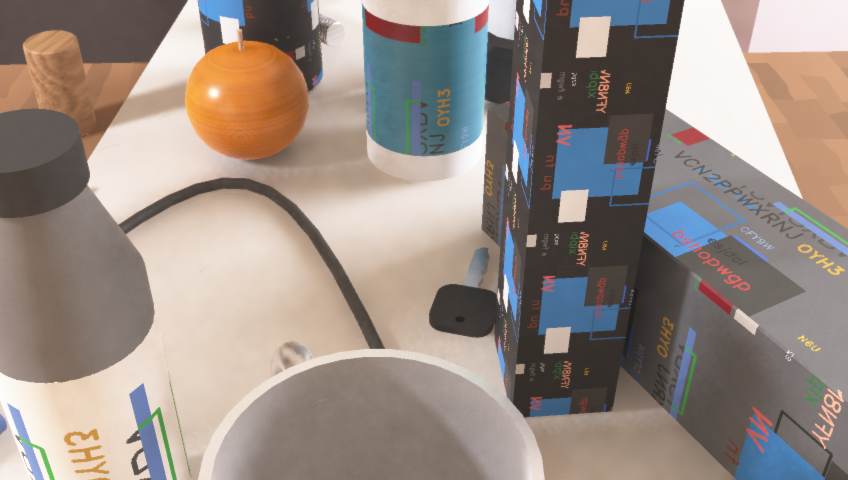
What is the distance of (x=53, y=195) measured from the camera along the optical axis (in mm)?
237

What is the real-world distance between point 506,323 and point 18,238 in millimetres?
185

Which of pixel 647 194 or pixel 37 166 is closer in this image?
pixel 37 166

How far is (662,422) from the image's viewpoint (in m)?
0.367

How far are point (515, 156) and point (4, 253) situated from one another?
0.163 meters

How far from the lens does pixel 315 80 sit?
0.560 meters

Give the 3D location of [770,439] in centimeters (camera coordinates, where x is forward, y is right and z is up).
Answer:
(32.2, 11.4, -6.6)

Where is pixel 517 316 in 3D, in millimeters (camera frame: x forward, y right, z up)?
(342, 33, -27)

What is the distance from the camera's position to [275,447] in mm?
270

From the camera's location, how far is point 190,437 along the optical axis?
0.361 meters

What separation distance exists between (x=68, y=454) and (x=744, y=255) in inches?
8.97

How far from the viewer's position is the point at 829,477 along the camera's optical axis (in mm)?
303

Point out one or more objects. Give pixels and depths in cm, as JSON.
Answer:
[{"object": "cylinder", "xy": [60, 76], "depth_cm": 50.5}]

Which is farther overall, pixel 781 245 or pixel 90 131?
pixel 90 131

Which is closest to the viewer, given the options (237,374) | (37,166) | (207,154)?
(37,166)

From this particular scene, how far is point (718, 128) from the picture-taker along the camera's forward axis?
0.537 m

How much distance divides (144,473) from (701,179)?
0.750ft

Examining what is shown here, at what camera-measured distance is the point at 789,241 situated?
0.347 meters
